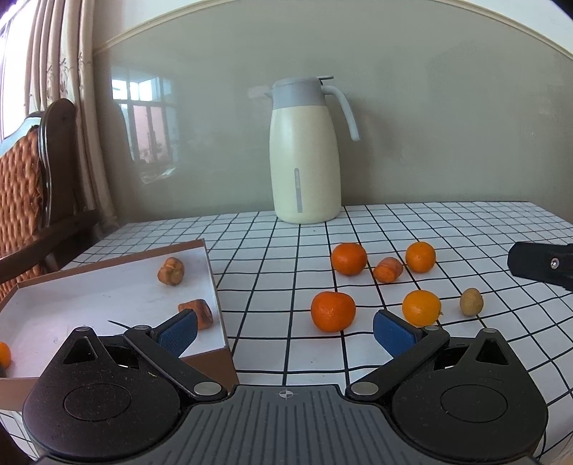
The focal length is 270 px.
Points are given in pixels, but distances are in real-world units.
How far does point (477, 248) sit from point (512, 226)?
0.546ft

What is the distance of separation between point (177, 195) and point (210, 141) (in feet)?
0.53

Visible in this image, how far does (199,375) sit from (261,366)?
14.5cm

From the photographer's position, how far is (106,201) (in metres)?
0.62

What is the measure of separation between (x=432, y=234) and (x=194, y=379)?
429mm

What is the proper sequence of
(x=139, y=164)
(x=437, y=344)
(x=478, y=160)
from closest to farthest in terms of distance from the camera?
(x=437, y=344)
(x=478, y=160)
(x=139, y=164)

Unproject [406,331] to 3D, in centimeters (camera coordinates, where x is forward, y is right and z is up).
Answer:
(10.1, 5.1, -3.5)

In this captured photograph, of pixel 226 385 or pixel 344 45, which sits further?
pixel 344 45

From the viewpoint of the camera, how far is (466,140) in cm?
50.9

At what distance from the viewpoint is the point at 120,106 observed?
544 millimetres

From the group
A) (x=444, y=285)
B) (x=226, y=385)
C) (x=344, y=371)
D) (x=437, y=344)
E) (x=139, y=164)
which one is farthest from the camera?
(x=139, y=164)

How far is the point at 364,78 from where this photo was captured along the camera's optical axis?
0.49 metres

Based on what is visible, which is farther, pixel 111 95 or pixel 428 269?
pixel 111 95

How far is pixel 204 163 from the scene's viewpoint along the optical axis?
1.955 ft

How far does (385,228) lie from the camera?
439mm

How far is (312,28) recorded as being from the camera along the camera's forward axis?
45.1 cm

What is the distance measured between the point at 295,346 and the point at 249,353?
0.04 metres

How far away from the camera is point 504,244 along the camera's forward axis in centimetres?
33.0

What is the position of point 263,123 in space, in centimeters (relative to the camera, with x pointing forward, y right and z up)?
(55.1, -5.1, 27.5)

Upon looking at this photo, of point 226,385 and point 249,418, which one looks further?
point 226,385

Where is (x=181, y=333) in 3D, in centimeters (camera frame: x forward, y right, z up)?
(10.9, -4.7, -3.9)

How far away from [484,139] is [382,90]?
0.30m

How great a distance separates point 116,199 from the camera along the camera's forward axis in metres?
0.65
